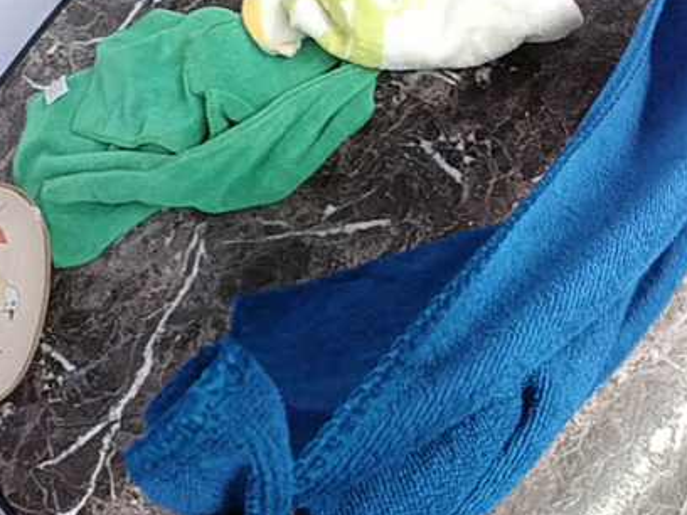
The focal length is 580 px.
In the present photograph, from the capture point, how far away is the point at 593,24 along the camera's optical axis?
1.230ft

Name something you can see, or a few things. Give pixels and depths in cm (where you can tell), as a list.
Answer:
- crumpled green towel (186, 127): 37.2 cm
- royal blue towel (489, 327)

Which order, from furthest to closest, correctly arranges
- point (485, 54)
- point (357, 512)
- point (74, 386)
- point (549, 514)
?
point (74, 386) → point (485, 54) → point (549, 514) → point (357, 512)

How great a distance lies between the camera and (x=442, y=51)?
0.357m

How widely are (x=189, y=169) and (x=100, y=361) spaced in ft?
0.531

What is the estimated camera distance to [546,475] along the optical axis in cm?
32.9

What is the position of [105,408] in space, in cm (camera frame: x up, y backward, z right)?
(-11.3, -39.0, -17.2)

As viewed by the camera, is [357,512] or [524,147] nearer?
[357,512]

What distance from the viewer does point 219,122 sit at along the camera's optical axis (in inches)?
14.52

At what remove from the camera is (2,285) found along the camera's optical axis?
0.415 m

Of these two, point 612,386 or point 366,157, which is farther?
point 366,157

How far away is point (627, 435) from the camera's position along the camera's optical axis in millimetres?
323

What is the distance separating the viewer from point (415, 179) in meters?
0.380

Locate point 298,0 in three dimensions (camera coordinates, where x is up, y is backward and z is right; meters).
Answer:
(0.176, -0.370, -0.027)

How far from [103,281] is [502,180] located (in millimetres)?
297

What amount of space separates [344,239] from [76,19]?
0.337 m

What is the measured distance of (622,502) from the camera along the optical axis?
31.5 centimetres

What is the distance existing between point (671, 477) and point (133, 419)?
1.204 ft
